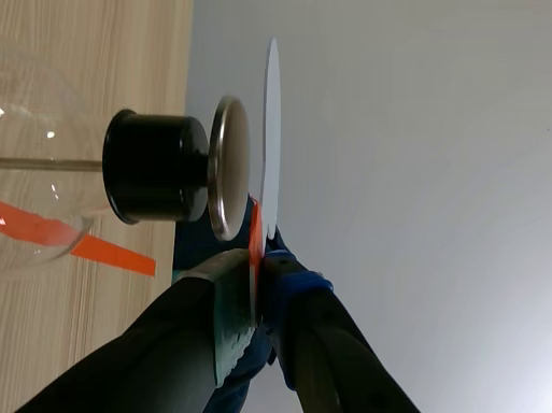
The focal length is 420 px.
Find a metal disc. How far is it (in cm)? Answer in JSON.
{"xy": [228, 166], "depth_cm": 13.7}
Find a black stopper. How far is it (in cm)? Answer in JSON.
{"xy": [157, 166], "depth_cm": 12.7}
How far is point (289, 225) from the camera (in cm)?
108.9
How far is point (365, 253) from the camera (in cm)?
112.9
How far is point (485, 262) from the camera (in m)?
1.123
